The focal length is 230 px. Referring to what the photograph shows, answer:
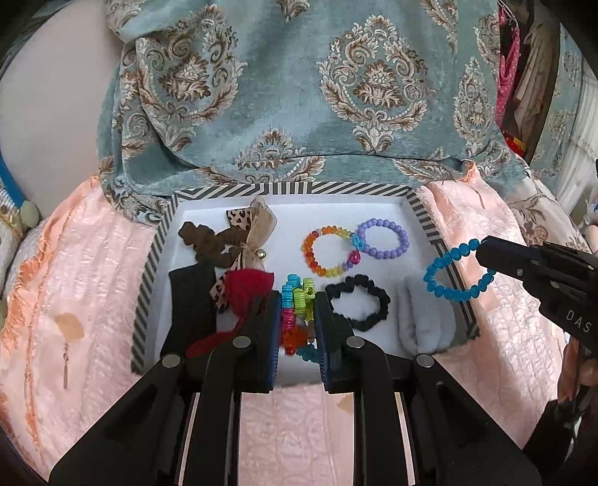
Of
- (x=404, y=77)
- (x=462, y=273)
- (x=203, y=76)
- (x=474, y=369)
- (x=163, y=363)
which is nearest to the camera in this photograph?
(x=163, y=363)

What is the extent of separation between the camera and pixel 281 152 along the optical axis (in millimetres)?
326

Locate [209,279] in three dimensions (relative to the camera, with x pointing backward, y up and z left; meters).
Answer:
(-0.203, -0.033, 0.081)

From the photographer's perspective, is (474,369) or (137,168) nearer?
(474,369)

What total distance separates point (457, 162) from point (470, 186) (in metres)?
0.083

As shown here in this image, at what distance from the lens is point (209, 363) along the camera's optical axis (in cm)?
6.7

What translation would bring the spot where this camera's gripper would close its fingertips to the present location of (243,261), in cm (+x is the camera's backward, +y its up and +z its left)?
(-9.8, 1.8, 5.3)

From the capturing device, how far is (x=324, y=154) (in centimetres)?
34.2

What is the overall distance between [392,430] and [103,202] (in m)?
0.444

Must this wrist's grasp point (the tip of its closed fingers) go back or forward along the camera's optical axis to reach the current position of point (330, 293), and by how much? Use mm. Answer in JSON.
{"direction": "forward", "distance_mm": 94}

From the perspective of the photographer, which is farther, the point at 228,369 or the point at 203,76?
the point at 203,76

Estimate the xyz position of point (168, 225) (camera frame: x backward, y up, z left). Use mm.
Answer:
(-247, 23, 154)

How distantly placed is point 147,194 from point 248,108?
198 mm

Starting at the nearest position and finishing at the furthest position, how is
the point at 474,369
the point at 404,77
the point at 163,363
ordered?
the point at 163,363 → the point at 474,369 → the point at 404,77

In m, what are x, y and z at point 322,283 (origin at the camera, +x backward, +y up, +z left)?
(-0.238, -0.040, -0.028)

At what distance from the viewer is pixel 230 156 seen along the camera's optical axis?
0.324 meters

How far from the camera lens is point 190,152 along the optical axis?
0.309 metres

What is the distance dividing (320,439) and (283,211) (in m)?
0.259

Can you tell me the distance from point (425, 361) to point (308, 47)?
38.9cm

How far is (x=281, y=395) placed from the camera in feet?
0.547

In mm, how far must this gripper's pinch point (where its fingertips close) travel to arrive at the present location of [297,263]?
122

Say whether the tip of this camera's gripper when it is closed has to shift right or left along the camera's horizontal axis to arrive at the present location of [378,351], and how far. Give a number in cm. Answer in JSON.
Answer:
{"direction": "right", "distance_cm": 3.0}

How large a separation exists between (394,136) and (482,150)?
336 mm

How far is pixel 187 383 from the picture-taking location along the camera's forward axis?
0.207ft

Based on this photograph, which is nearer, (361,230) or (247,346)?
(247,346)

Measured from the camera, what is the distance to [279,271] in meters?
0.243

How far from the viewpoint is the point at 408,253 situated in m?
0.267
